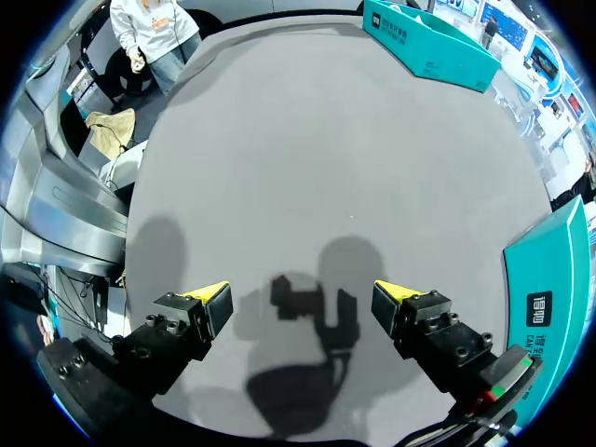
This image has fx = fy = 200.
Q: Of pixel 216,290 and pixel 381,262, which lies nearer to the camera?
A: pixel 216,290
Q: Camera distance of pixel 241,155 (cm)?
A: 26.8 cm
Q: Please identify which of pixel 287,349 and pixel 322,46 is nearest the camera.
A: pixel 287,349
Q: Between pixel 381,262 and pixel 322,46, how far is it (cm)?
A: 53.5 cm
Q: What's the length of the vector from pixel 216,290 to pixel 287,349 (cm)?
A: 14.4 cm
